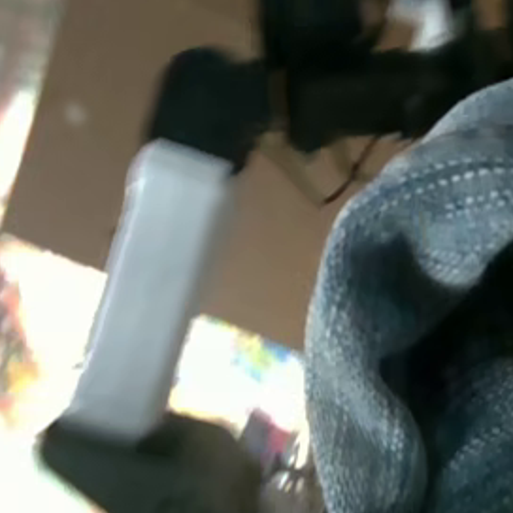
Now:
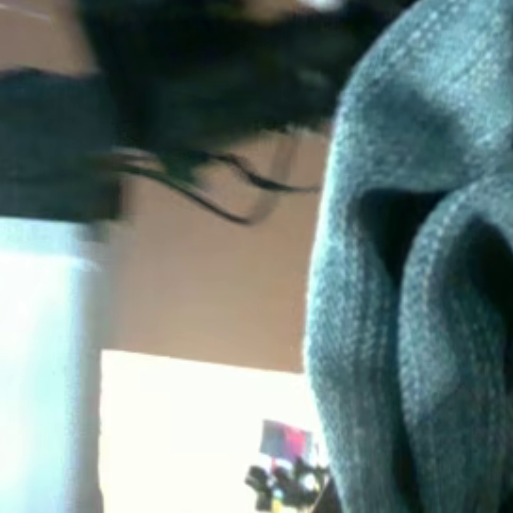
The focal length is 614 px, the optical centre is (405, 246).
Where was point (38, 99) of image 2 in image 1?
[212, 69]
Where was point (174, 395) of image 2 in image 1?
hidden
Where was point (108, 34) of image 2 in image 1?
[268, 36]
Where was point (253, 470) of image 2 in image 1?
hidden
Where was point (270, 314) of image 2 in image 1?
[298, 297]
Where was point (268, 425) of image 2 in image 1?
[255, 418]
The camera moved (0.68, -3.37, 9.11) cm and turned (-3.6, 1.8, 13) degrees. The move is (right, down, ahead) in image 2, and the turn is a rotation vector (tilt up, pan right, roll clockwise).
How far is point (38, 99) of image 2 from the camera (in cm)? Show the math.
In image 1: (212, 69)
Lens distortion: small
Without the rotation = (212, 69) rotated by (3.6, -1.8, -13) degrees = (146, 77)
Parallax in x = 146 - 38 = 108 px
Pixels from centre = 146 - 405 = -259 px
Depth = (focal length * move right - pixels from centre * move ahead) / parallax = (614 * 0.68 - (-259) * 9.11) / 108 = (417.52 - (-2359.49)) / 108 = 2777.01 / 108 = 25.7 cm
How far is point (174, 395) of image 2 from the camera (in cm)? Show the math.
In image 1: hidden, so can't triangulate
Estimated depth ~ 233.0 cm
